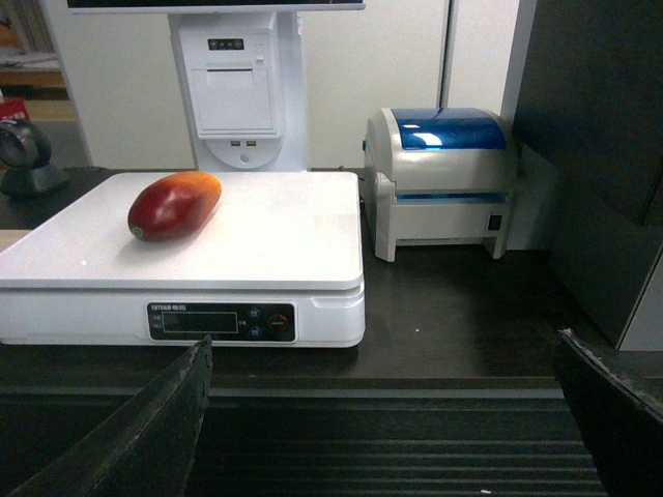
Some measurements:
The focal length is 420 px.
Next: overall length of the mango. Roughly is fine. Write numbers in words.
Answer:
Four inches
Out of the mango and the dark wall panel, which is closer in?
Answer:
The dark wall panel
